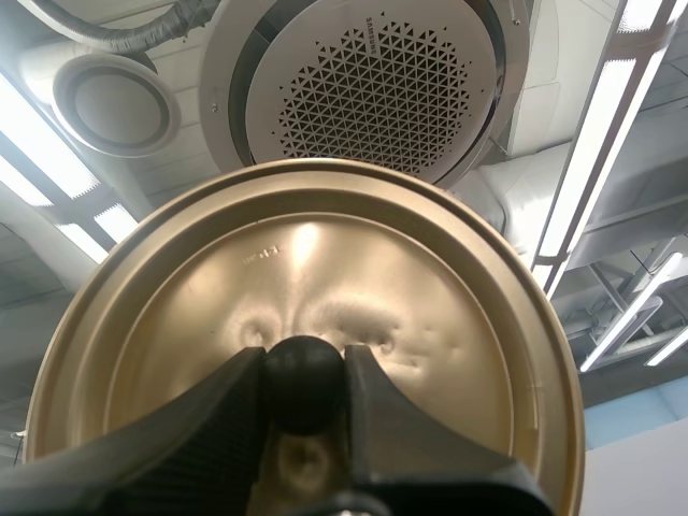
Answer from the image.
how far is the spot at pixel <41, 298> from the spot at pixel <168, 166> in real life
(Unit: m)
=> about 1.62 meters
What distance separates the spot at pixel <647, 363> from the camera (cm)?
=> about 455 centimeters
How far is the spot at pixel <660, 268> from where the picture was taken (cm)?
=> about 297 centimeters
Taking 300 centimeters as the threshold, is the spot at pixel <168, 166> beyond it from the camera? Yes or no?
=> no
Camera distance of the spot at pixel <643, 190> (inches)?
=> about 84 inches
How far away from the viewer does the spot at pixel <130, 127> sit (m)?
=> about 1.22 meters
